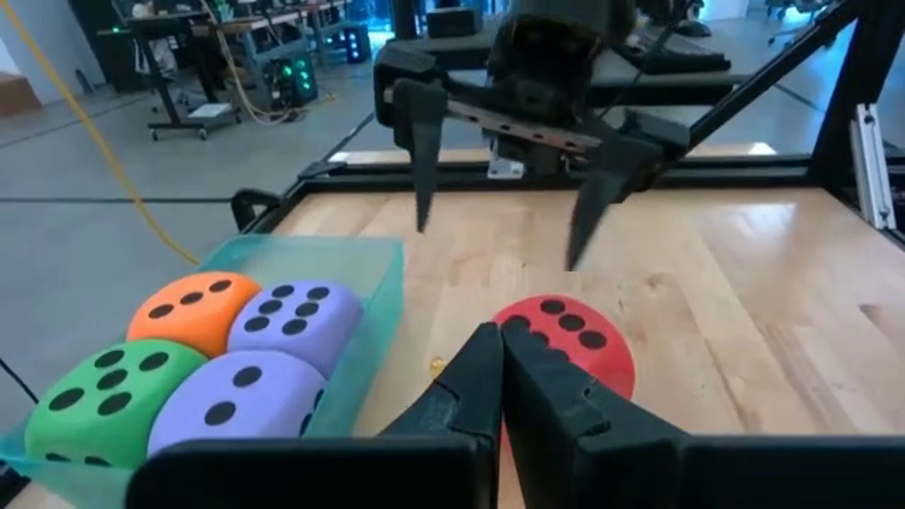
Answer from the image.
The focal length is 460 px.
Operator: From the camera's view, to sweep the red die at (560, 318) away from the gripper, do you sweep to the left?
Robot: No
Operator: After rotating the image 360 degrees, does the red die at (560, 318) appear to the left of the orange die at (187, 316)?
Robot: No
